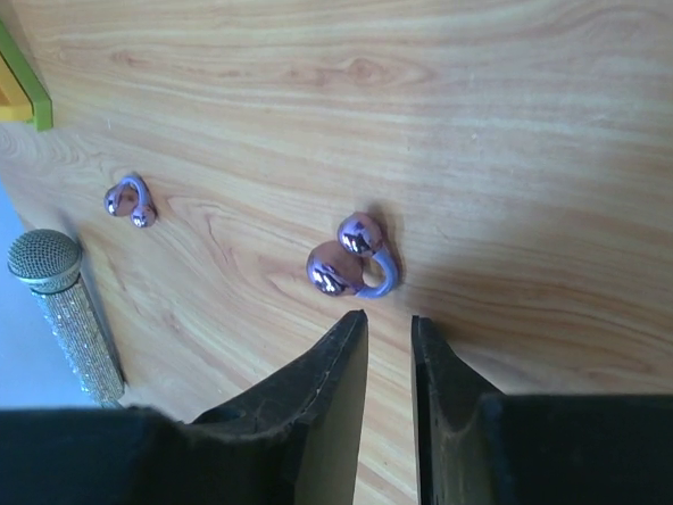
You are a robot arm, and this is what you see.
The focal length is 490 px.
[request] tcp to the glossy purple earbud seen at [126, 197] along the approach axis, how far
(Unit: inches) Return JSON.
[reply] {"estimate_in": 4.4}
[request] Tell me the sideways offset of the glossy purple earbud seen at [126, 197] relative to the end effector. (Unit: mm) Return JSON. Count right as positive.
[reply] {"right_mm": -147}
